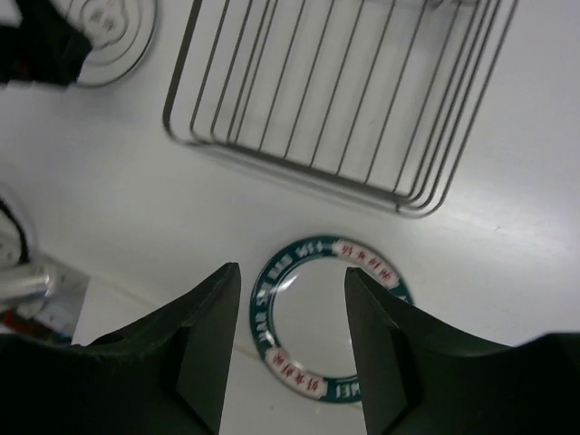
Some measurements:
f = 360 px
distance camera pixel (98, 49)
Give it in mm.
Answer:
approximately 465 mm
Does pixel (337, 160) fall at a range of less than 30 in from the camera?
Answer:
yes
